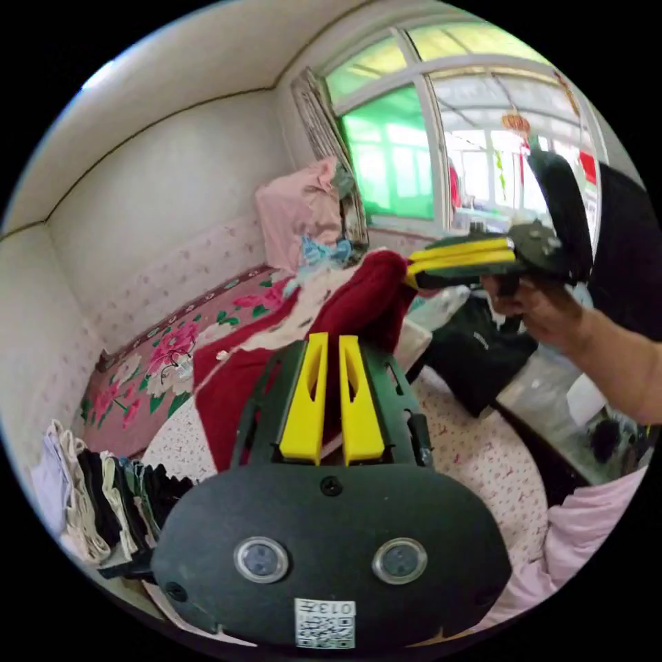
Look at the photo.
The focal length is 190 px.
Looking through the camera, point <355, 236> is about 122.2 cm away.
